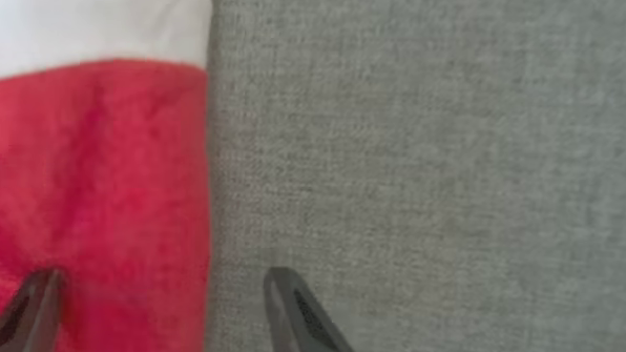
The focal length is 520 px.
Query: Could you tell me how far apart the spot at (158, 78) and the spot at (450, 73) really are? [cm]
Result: 5.3 cm
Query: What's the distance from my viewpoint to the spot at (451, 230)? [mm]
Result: 103 mm
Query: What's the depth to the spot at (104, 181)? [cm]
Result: 8.7 cm
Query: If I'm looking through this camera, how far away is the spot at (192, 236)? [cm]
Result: 9.2 cm
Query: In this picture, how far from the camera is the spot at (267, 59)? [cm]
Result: 10.7 cm
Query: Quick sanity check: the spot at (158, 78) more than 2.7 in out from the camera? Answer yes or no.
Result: Yes
